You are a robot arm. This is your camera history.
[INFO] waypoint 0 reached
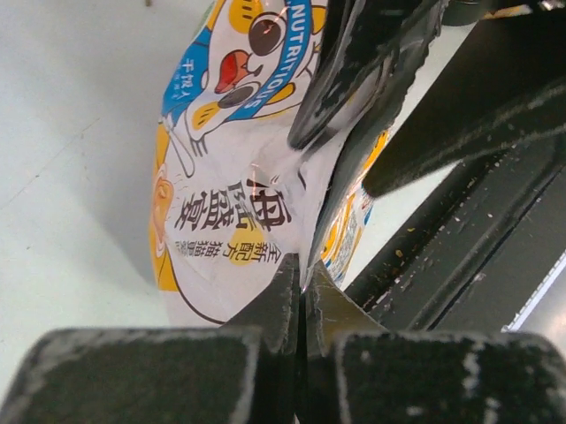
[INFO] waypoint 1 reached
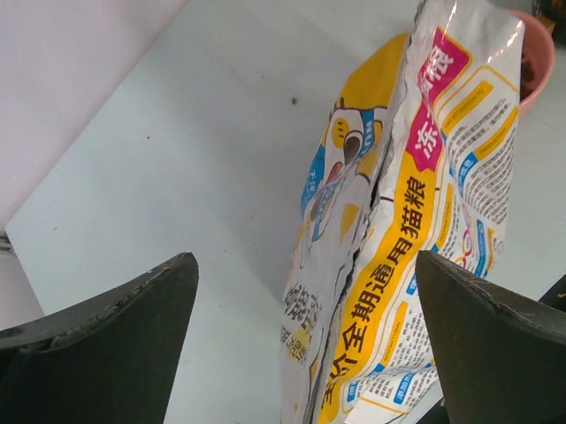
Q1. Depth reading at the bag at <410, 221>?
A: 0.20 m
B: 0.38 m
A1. A

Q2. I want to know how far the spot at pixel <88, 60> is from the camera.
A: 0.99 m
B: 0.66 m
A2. B

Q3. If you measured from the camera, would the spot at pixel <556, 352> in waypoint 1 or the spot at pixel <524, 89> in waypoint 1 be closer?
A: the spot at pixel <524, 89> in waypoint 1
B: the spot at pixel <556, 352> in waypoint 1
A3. B

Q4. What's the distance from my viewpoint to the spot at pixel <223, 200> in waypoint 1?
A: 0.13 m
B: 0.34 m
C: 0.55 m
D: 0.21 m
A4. C

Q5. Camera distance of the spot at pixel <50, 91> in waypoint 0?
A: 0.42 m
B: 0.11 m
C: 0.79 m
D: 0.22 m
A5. A

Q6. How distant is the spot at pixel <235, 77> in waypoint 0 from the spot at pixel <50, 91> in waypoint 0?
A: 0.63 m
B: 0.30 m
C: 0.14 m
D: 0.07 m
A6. B

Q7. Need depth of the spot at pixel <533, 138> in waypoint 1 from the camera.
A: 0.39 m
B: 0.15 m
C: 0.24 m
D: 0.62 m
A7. A

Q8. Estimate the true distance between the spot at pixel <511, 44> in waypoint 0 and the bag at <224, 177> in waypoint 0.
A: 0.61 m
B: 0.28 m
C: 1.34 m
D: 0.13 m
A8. D

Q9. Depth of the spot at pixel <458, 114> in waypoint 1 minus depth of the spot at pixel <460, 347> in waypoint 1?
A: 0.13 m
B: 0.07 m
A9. A

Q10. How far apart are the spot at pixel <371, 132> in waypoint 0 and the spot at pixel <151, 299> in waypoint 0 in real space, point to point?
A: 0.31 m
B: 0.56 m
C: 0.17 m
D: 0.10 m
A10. A

